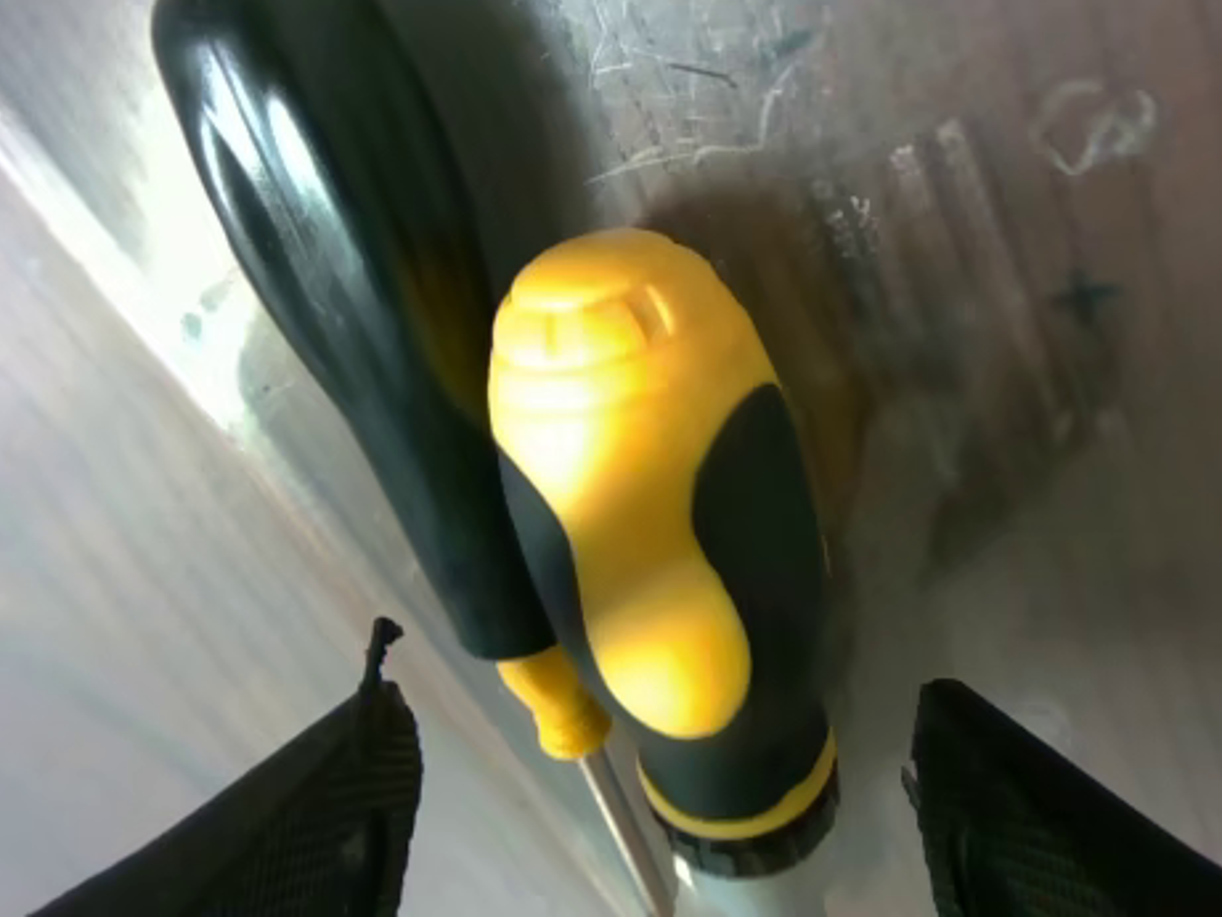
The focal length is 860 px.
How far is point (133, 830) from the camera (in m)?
0.184
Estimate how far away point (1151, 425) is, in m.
0.089
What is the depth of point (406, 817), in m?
0.092
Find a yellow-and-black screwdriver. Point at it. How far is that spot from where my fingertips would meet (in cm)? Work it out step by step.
Where the fingertips would meet: pixel (658, 752), depth ≈ 9.5 cm
Yellow-and-black screwdriver: pixel (642, 422), depth ≈ 7.5 cm
Ahead = object depth − fingertip depth = 7.5 − 9.5 = -2.0 cm
Right of the fingertips ≈ -0.1 cm
Down from the fingertips ≈ -3.6 cm
Distance = √(ahead² + right² + down²) = √((-2.0)² + (-0.1)² + (-3.6)²) = 4.1 cm
